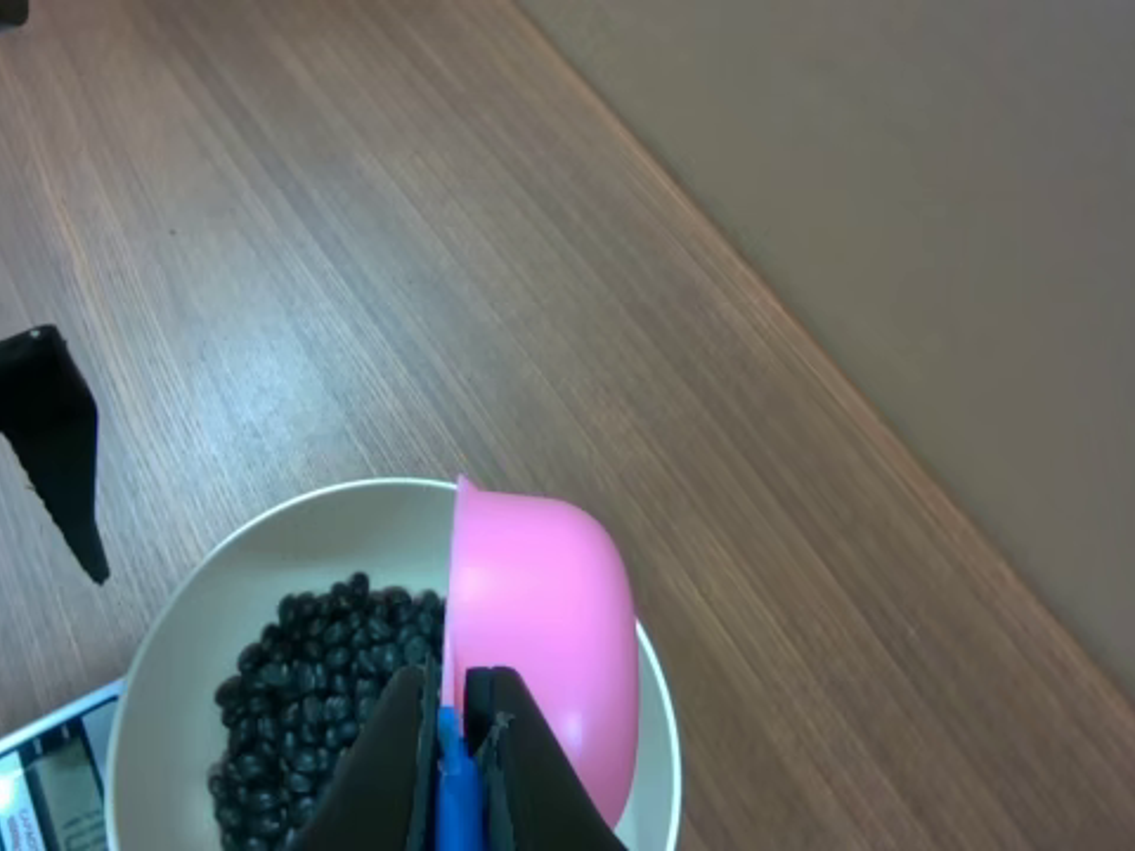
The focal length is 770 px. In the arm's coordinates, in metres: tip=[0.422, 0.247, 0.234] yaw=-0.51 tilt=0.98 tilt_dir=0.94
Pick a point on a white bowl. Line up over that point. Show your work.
White bowl: at (370, 528)
Going straight down, the gripper lands at: (359, 824)
Offset right in the picture ~ -0.007 m
Offset up in the picture ~ 0.093 m
Picture right, in the arm's axes = (cos(yaw), sin(yaw)) = (cos(-0.51), sin(-0.51)) = (0.873, -0.488)
Picture up, in the arm's axes = (-sin(yaw), cos(yaw)) = (0.488, 0.873)
Move = offset right * picture right + offset up * picture up = -0.007 * (0.873, -0.488) + 0.093 * (0.488, 0.873) = (0.039, 0.085) m
Goal = tip + move = (0.422, 0.247) + (0.039, 0.085) = (0.461, 0.332) m
Distance to move = sqrt(0.039**2 + 0.085**2) = 0.094 m
Lined up to begin with (within 0.02 m)? 0.094 >= 0.02, so no
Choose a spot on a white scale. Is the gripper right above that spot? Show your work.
White scale: at (34, 788)
Going straight down, the gripper lands at: (359, 824)
Offset right in the picture ~ -0.121 m
Offset up in the picture ~ 0.009 m
Picture right, in the arm's axes = (cos(yaw), sin(yaw)) = (cos(-0.51), sin(-0.51)) = (0.873, -0.488)
Picture up, in the arm's axes = (-sin(yaw), cos(yaw)) = (0.488, 0.873)
Move = offset right * picture right + offset up * picture up = -0.121 * (0.873, -0.488) + 0.009 * (0.488, 0.873) = (-0.101, 0.067) m
Goal = tip + move = (0.422, 0.247) + (-0.101, 0.067) = (0.321, 0.314) m
Distance to move = sqrt((-0.101)**2 + 0.067**2) = 0.121 m
Lined up (within 0.02 m)? 0.121 >= 0.02, so no
